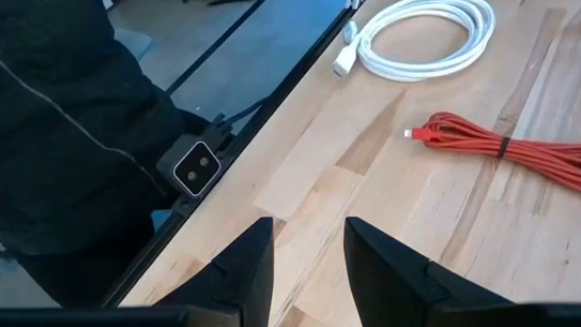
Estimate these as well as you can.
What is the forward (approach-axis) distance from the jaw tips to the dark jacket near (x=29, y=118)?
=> 274 mm
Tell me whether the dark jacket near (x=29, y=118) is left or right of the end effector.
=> left
